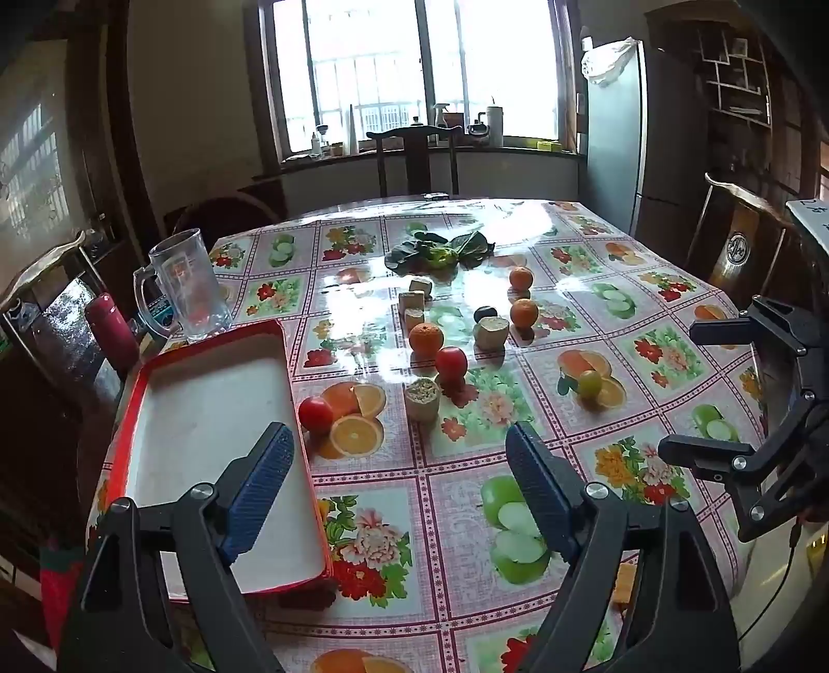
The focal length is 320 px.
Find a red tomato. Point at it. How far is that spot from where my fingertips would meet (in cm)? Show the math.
Where the fingertips would meet: at (398, 422), depth ≈ 13.1 cm
Red tomato: at (315, 412), depth ≈ 25.9 cm
Forward = object depth - fingertip depth = 25.9 - 13.1 = 12.8 cm
Right of the fingertips ≈ -7.0 cm
Down from the fingertips ≈ 2.7 cm
Straight-line distance = sqrt(forward^2 + right^2 + down^2) = sqrt(12.8^2 + (-7.0)^2 + 2.7^2) = 14.8 cm
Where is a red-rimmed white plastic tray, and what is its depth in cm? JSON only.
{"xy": [200, 405], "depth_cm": 29.9}
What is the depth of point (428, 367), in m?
0.327
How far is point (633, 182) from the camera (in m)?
1.088
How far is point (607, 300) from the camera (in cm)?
38.0
